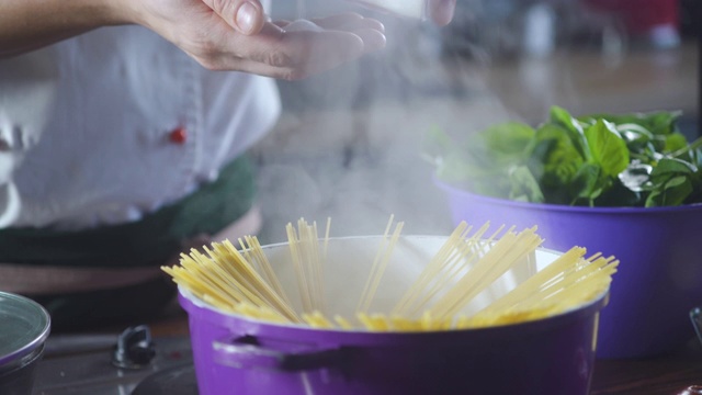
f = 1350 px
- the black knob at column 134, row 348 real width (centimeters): 3.5
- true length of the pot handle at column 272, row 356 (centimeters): 6.6
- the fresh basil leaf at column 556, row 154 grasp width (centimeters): 3.7
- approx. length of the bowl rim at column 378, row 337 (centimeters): 22.5
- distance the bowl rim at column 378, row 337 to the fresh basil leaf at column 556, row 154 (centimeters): 36.6
